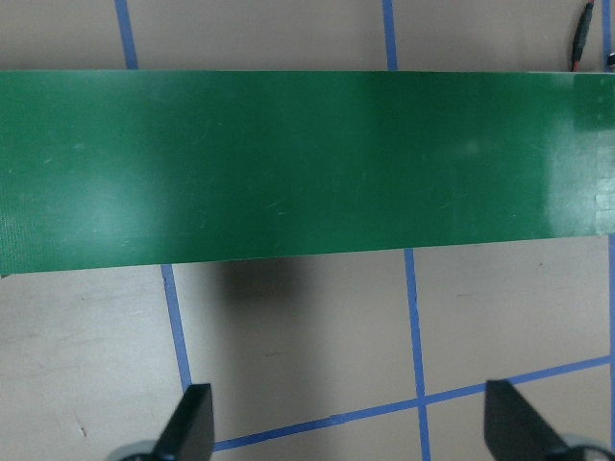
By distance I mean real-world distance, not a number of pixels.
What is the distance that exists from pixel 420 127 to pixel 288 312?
0.219 metres

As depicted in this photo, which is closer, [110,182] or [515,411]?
[515,411]

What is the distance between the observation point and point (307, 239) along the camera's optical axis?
14.47 inches

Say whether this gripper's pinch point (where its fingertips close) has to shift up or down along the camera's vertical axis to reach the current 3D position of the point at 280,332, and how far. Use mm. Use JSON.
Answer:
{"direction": "down", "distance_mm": 46}

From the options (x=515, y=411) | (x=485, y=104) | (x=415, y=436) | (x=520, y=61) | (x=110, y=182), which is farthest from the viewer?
(x=415, y=436)

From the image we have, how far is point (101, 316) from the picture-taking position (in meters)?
0.419

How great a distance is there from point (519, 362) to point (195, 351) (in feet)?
1.176

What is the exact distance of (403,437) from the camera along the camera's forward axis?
19.31 inches

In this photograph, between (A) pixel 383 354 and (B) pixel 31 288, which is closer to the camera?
(B) pixel 31 288

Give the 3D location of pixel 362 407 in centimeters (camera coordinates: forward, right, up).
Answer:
(47.7, 5.5, -19.1)

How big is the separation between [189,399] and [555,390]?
52.1 centimetres

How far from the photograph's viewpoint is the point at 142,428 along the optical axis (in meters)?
0.439

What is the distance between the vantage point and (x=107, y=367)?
425 millimetres

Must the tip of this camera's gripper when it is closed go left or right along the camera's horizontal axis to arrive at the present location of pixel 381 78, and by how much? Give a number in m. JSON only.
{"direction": "right", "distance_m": 0.045}

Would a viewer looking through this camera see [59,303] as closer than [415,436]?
Yes

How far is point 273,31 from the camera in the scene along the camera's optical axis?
1.358 feet

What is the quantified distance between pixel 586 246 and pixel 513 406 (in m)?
0.455

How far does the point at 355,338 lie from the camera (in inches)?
18.36

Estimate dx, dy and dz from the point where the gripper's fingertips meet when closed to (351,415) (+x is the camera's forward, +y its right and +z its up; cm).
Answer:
(31.6, 3.1, -14.1)

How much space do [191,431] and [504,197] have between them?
35.5cm

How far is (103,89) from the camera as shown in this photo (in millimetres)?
325

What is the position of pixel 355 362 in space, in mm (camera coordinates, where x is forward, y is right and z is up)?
(470, 46, -140)

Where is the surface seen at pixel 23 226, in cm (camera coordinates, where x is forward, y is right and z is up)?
(32.5, -21.1, 0.3)

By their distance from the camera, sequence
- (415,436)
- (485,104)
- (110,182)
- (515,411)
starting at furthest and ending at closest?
1. (415,436)
2. (485,104)
3. (110,182)
4. (515,411)

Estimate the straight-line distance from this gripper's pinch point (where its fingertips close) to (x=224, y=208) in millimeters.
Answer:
221

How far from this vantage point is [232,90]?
13.51 inches

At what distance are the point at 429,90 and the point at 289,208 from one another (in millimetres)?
155
